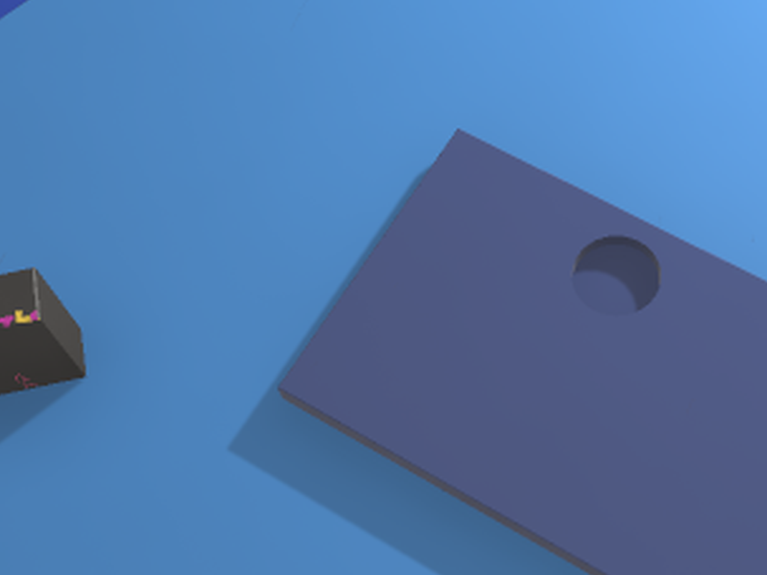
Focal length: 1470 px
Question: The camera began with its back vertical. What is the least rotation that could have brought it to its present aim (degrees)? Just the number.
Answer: 63

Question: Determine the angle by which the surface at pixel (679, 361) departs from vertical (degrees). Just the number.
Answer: 90

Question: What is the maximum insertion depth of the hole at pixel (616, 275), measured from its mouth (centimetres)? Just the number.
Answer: 0.6

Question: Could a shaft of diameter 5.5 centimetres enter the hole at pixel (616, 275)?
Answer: no

